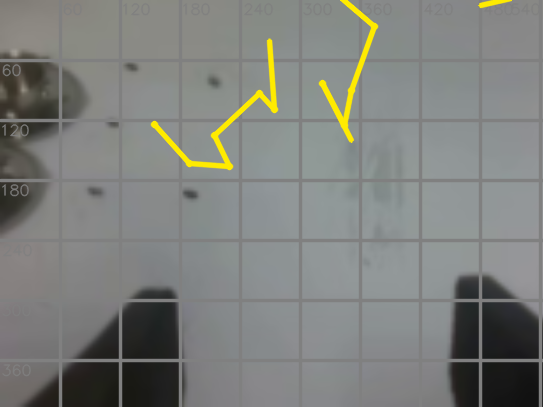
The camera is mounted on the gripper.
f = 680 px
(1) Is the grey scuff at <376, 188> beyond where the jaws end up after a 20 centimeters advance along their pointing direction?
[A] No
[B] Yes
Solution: [B]
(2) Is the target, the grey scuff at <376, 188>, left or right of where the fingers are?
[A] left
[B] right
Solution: [B]
